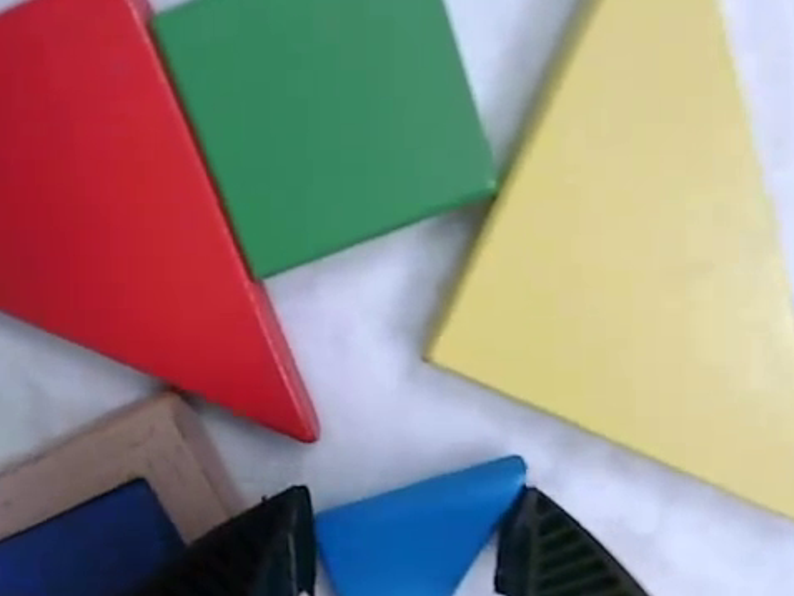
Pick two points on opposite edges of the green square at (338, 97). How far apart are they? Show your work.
Real size ≈ 3.2 cm
Endpoints: (199, 148), (459, 54)
Size in pixels = √((459 − 199)² + (148 − 54)²) = 276 px
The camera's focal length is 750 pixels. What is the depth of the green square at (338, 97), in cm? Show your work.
Distance from the camera = focal length × real size / size in pixels = 750 × 3.2 / 276 = 8.7 cm
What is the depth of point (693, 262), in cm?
9.2
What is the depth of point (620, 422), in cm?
9.9
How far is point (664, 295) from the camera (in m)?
0.093
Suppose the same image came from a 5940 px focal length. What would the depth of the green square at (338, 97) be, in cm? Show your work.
Distance from the camera = focal length × real size / size in pixels = 5940 × 3.2 / 276 = 68.9 cm
